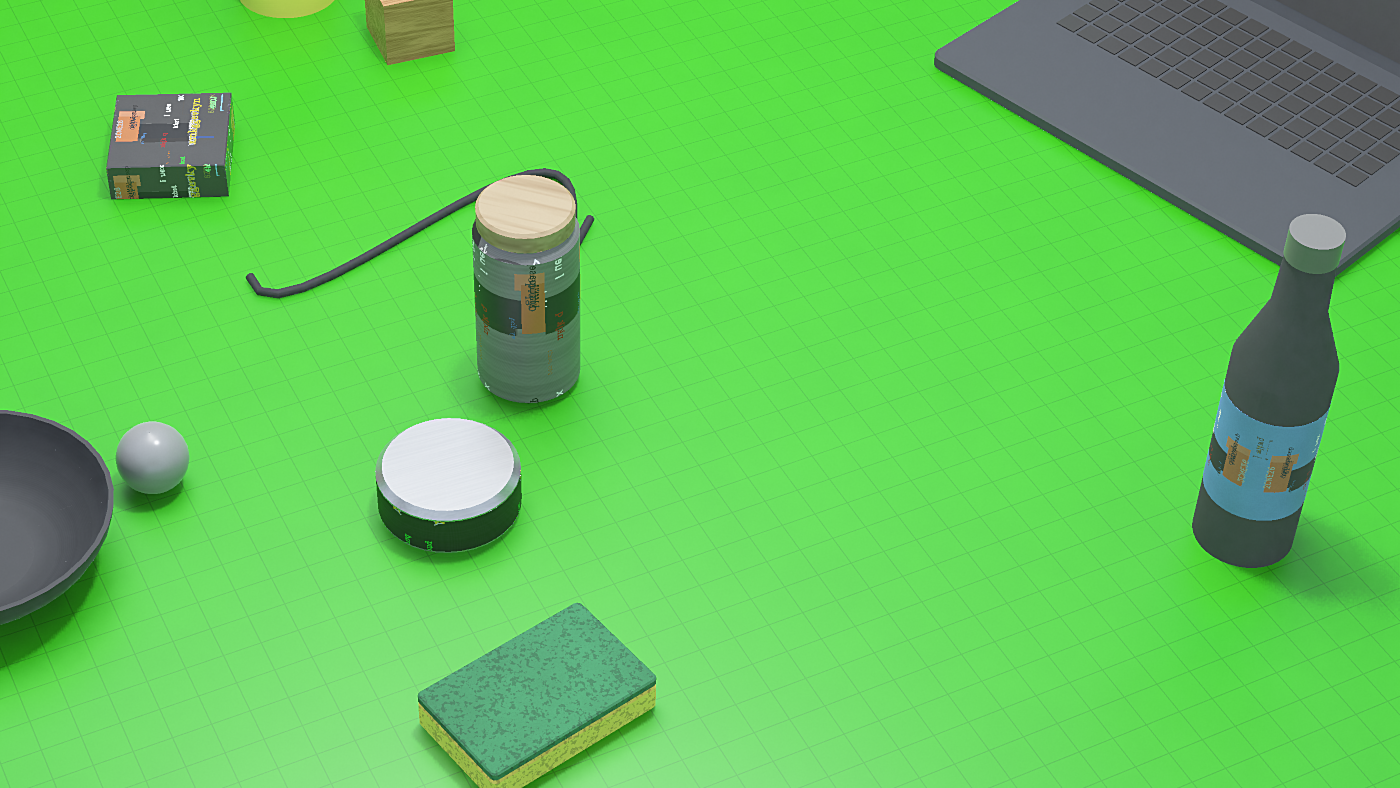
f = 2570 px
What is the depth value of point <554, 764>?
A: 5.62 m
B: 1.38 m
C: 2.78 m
B
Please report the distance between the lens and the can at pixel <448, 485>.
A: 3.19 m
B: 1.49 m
B
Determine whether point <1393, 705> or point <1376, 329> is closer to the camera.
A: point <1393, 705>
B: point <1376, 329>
A
